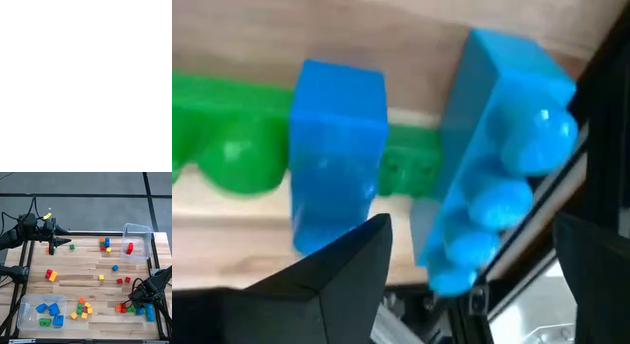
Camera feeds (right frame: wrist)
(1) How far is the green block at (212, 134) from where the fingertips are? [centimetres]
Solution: 9.6
